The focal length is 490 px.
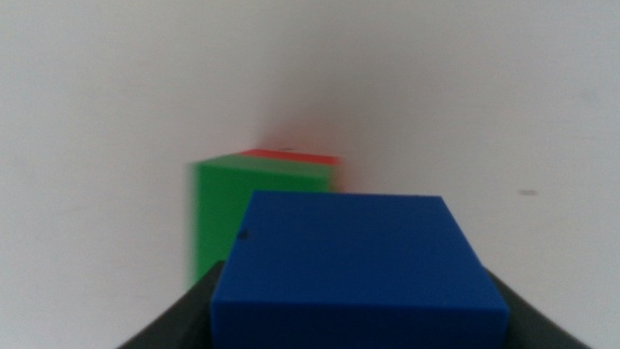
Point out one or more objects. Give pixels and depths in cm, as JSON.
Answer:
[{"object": "green cube", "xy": [232, 196], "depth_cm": 17.8}, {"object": "blue cube", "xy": [358, 272], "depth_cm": 10.0}]

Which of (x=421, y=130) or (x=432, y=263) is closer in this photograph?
(x=432, y=263)

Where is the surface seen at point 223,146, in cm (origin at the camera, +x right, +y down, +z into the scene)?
(-5.0, -1.6, 28.2)

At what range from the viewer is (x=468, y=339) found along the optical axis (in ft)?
0.31

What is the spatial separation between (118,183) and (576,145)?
0.26 meters

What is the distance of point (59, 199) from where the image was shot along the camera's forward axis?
296mm

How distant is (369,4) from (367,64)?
32 mm

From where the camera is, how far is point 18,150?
0.30 metres

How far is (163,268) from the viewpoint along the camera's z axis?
0.959 ft

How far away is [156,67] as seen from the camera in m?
0.28

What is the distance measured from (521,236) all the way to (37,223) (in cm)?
28.3

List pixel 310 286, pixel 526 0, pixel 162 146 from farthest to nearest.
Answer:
pixel 162 146
pixel 526 0
pixel 310 286

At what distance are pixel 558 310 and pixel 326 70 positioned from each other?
18.3cm

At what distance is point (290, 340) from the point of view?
90mm

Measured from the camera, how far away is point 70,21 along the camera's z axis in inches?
11.28

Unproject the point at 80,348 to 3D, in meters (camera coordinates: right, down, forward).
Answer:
(-0.141, 0.107, 0.303)

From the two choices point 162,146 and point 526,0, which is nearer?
point 526,0

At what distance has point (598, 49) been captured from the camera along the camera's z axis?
0.837 ft
